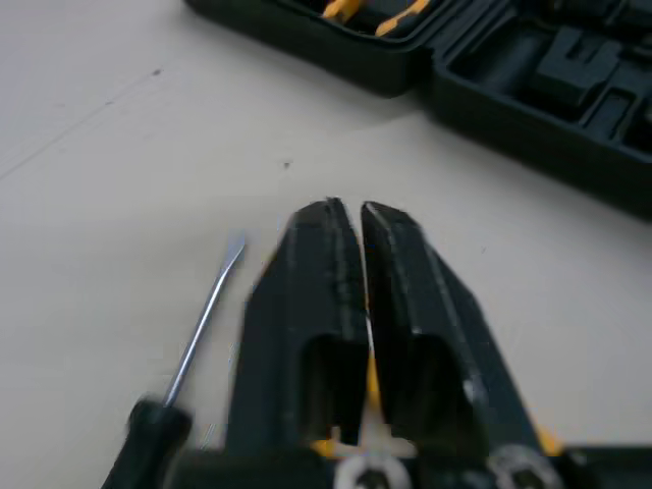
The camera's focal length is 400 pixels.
depth of the black-handled screwdriver at <202, 324>	7 inches
range to point <289, 175>	9 inches
point <173, 394> range from camera	6 inches
estimated depth of point <213, 287>	7 inches
